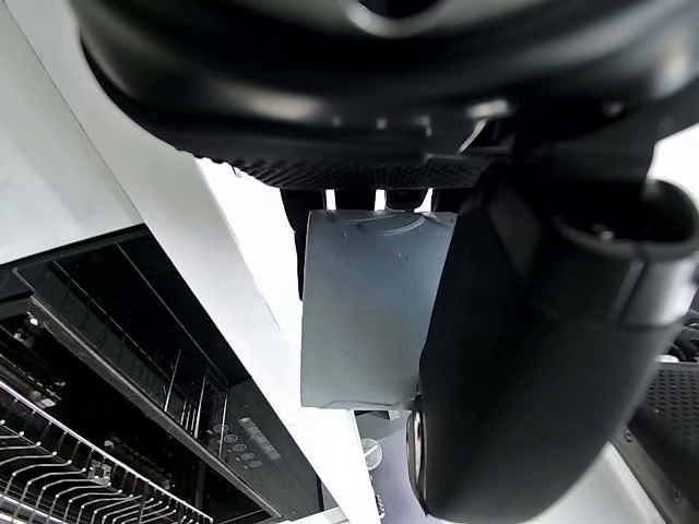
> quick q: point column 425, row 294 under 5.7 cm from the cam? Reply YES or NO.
NO
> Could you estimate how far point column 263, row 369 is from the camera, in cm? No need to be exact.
Around 27 cm
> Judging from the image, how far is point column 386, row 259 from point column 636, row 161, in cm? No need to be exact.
Around 6 cm
